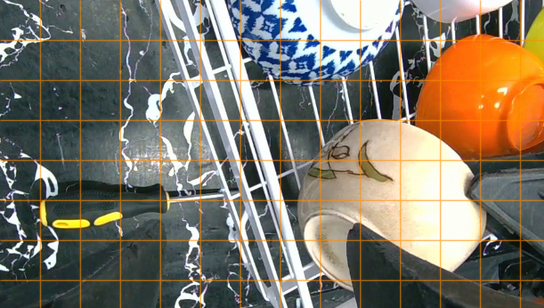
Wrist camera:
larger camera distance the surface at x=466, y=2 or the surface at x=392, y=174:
The surface at x=466, y=2.
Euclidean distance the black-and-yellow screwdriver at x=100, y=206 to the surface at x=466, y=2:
28.0 centimetres.
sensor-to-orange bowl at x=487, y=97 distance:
27.9 centimetres.
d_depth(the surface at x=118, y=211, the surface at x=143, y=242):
14.5 centimetres.
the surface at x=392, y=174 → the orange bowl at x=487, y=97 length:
12.5 centimetres.
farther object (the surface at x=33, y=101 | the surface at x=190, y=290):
The surface at x=190, y=290.
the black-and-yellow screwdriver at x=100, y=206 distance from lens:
25.4 centimetres.
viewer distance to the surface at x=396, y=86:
35.5 centimetres.
